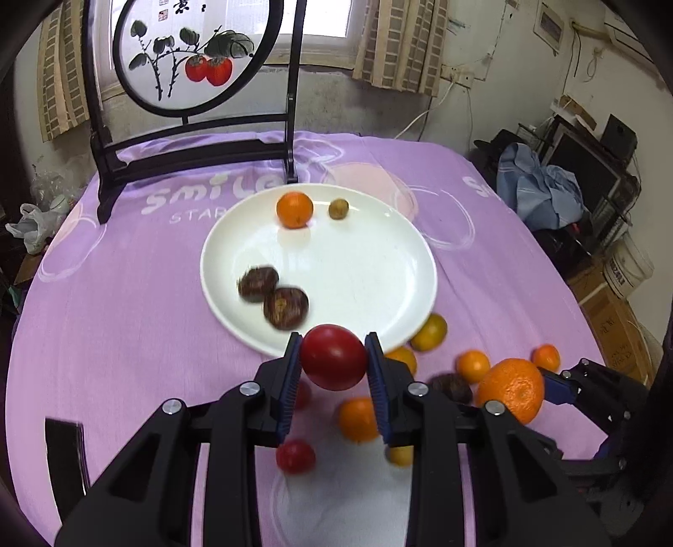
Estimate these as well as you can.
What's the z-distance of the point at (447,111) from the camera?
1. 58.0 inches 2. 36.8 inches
2.
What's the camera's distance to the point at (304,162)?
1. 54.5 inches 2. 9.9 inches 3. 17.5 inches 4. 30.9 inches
3.
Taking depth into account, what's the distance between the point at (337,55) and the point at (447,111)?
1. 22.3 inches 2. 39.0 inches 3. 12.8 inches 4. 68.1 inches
1.
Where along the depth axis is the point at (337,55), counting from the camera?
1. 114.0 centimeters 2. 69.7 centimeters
2.
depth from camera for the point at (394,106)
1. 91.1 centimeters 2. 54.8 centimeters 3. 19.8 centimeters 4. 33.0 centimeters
1.
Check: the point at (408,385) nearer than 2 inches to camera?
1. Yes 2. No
2.
